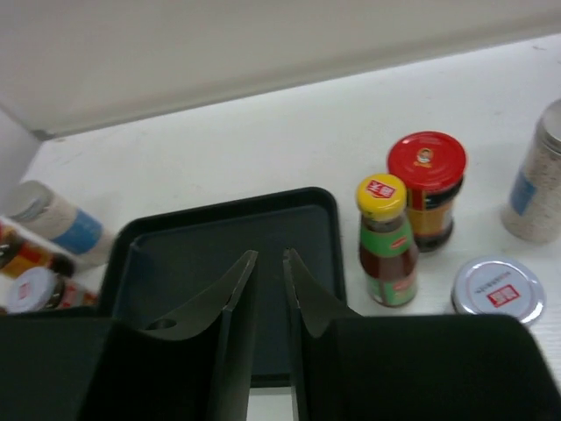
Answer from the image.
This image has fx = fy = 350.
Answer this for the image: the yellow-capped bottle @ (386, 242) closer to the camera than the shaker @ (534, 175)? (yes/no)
yes
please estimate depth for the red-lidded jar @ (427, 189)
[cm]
28.6 cm
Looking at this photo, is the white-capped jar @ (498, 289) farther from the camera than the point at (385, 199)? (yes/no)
yes
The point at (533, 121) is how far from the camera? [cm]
43.8 cm
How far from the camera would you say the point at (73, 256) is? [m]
0.568 m
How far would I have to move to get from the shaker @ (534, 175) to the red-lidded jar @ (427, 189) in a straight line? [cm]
10.1 cm
